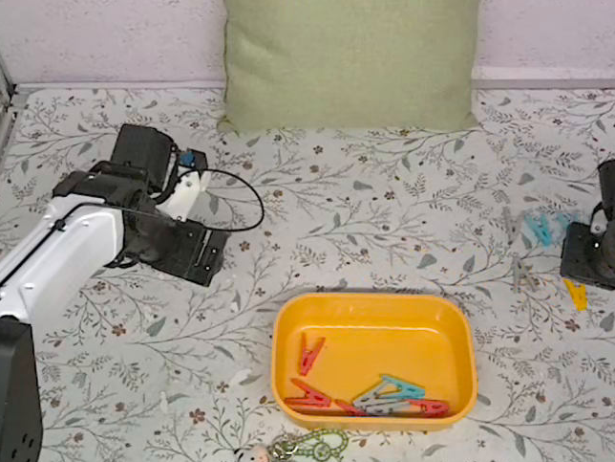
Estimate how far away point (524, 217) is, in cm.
106.3
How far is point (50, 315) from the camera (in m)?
0.540
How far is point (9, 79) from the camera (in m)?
1.259
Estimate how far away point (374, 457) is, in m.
0.848
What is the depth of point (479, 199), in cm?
109.7
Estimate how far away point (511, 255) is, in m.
1.029
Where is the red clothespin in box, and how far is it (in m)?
(307, 356), 0.919 m
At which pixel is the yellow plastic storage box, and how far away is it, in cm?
(428, 340), 93.5 cm
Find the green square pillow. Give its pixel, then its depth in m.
(317, 37), 1.025 m
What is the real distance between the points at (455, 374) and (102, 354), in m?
0.459
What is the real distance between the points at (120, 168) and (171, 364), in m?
0.322
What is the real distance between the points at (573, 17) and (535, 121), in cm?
18.6
